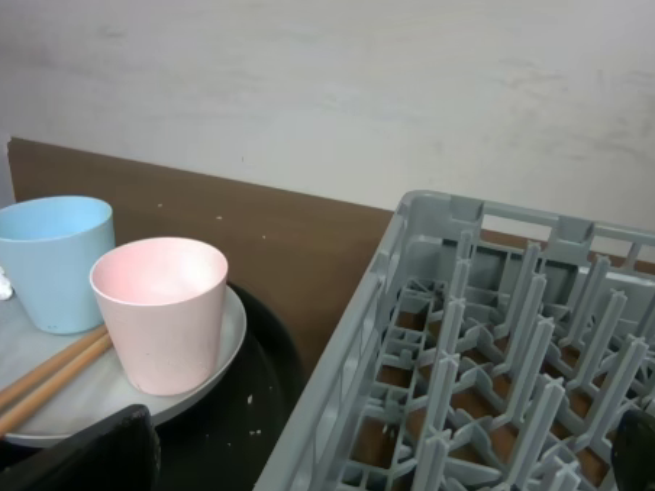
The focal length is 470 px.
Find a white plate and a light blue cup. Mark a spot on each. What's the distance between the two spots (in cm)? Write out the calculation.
White plate: pixel (0, 346), depth ~ 32.5 cm
Light blue cup: pixel (58, 258), depth ~ 30.7 cm
Gap across the image ~ 8.1 cm
Depth gap = 32.5 - 30.7 = 1.8 cm
Straight-line distance = sqrt(gap across the image**2 + depth gap**2) = sqrt(8.1**2 + 1.8**2) = 8.3 cm
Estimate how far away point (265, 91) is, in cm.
60.9
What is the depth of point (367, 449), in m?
0.290
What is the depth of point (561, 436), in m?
0.314
